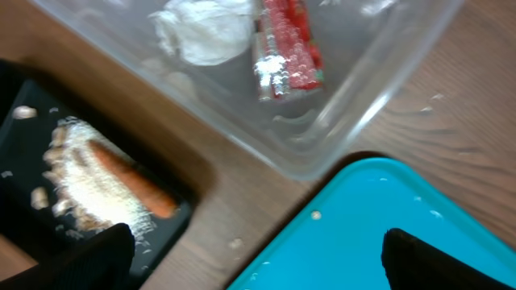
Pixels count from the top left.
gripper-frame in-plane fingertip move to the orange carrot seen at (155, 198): 0.11 m to the left, 0.10 m down.
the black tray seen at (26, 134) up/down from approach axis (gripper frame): 0.05 m down.
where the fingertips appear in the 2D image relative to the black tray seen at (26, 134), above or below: Below.
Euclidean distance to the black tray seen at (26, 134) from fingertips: 0.36 m.
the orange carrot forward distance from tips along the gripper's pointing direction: 0.16 m.
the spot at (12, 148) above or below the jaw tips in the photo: Above.
